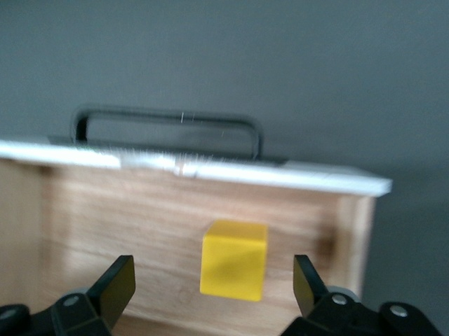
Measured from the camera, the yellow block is 19.4 cm away.
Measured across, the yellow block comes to 4.6 cm.
